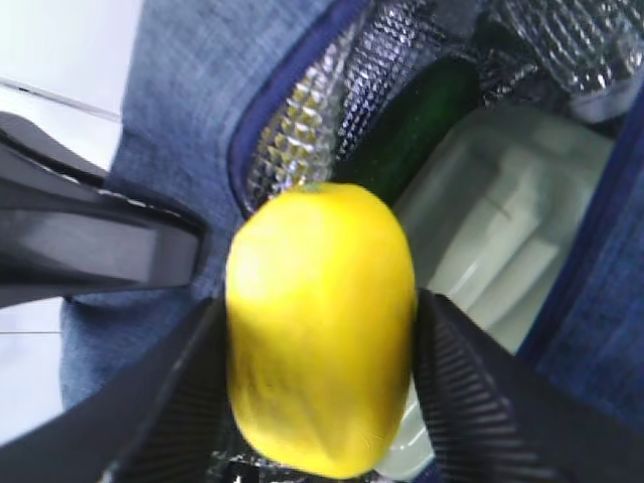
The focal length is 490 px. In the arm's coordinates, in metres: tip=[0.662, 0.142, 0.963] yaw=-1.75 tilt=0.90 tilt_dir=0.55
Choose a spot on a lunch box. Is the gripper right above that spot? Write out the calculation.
Lunch box: pixel (493, 243)
Where the gripper would land: (319, 326)
Error right in the picture ~ 0.020 m
Error up in the picture ~ 0.026 m
Picture right, in the arm's axes = (cos(yaw), sin(yaw)) = (cos(-1.75), sin(-1.75)) = (-0.178, -0.984)
Picture up, in the arm's axes = (-sin(yaw), cos(yaw)) = (0.984, -0.178)
Move = error right * picture right + error up * picture up = 0.020 * (-0.178, -0.984) + 0.026 * (0.984, -0.178) = (0.022, -0.024) m
New position = tip + move = (0.662, 0.142) + (0.022, -0.024) = (0.684, 0.118) m
Length of the move = sqrt(0.022**2 + (-0.024)**2) = 0.033 m
Lined up (within 0.02 m)? 0.033 >= 0.02, so no
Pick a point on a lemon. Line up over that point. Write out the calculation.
Lemon: pixel (320, 326)
Where the gripper would land: (319, 326)
Error right in the picture ~ 0.013 m
Error up in the picture ~ -0.001 m
Picture right, in the arm's axes = (cos(yaw), sin(yaw)) = (cos(-1.75), sin(-1.75)) = (-0.178, -0.984)
Picture up, in the arm's axes = (-sin(yaw), cos(yaw)) = (0.984, -0.178)
Move = error right * picture right + error up * picture up = 0.013 * (-0.178, -0.984) + (-0.001) * (0.984, -0.178) = (-0.003, -0.013) m
New position = tip + move = (0.662, 0.142) + (-0.003, -0.013) = (0.659, 0.129) m
Length of the move = sqrt((-0.003)**2 + (-0.013)**2) = 0.013 m
Already lined up (within 0.02 m)? 0.013 < 0.02, so yes
